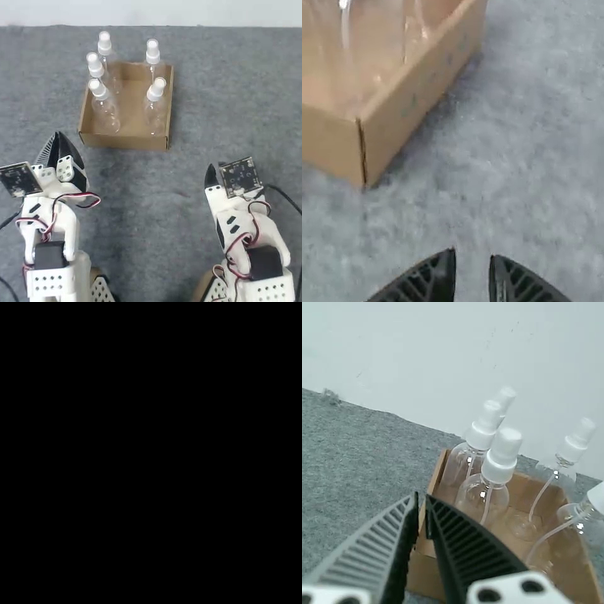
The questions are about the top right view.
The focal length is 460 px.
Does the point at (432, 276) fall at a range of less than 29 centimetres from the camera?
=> yes
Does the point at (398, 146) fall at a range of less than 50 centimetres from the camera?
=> yes
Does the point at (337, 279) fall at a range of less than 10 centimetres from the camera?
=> no
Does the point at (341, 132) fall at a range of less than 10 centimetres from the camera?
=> no
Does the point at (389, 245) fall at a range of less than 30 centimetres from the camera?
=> yes
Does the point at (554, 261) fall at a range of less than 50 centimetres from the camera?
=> yes
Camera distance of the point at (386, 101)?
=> about 23.6 centimetres
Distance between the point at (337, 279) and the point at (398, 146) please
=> about 8.3 centimetres
